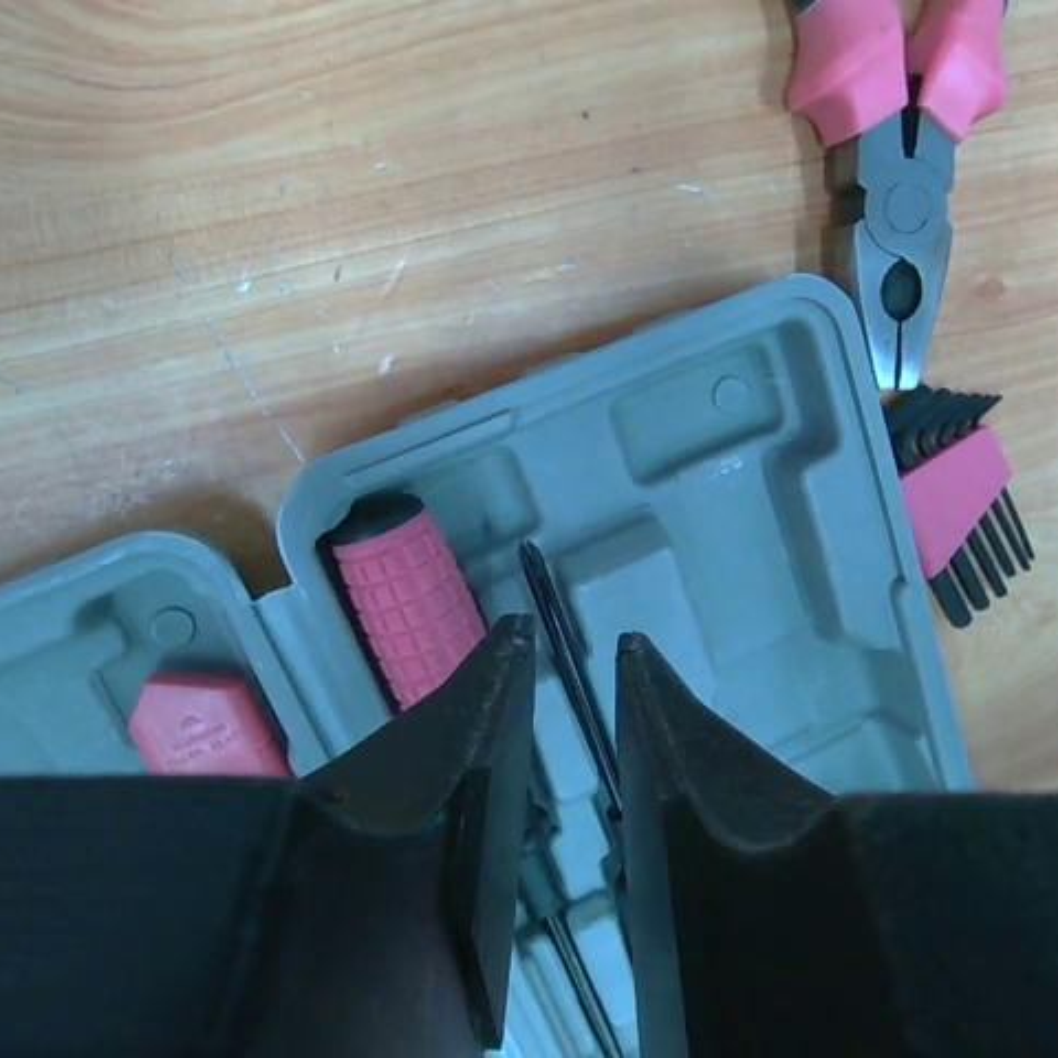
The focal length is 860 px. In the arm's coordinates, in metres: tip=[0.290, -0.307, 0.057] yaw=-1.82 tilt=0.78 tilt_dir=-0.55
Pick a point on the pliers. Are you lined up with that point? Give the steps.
Pliers: at (893, 109)
Where the gripper would land, going straight down: (536, 609)
Error right in the image ≈ 0.072 m
Error up in the image ≈ 0.103 m
Image right, in the arm's axes = (cos(yaw), sin(yaw)) = (cos(-1.82), sin(-1.82)) = (-0.247, -0.969)
Image up, in the arm's axes = (-sin(yaw), cos(yaw)) = (0.969, -0.247)
Move = error right × image right + error up × image up = 0.072 × (-0.247, -0.969) + 0.103 × (0.969, -0.247) = (0.082, -0.095) m
Goal = tip + move = (0.290, -0.307) + (0.082, -0.095) = (0.372, -0.402) m
Distance to move = √(0.082² + (-0.095)²) = 0.125 m
Lined up (within 0.02 m)? 0.125 ≥ 0.02, so no
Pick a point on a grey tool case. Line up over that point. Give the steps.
Grey tool case: at (697, 468)
Where the gripper would land, going straight down: (536, 609)
Error right in the image ≈ 0.036 m
Error up in the image ≈ 0.029 m
Image right, in the arm's axes = (cos(yaw), sin(yaw)) = (cos(-1.82), sin(-1.82)) = (-0.247, -0.969)
Image up, in the arm's axes = (-sin(yaw), cos(yaw)) = (0.969, -0.247)
Move = error right × image right + error up × image up = 0.036 × (-0.247, -0.969) + 0.029 × (0.969, -0.247) = (0.019, -0.042) m
Goal = tip + move = (0.290, -0.307) + (0.019, -0.042) = (0.309, -0.349) m
Distance to move = √(0.019² + (-0.042)²) = 0.046 m
Lined up before the move (within 0.02 m)? 0.046 ≥ 0.02, so no
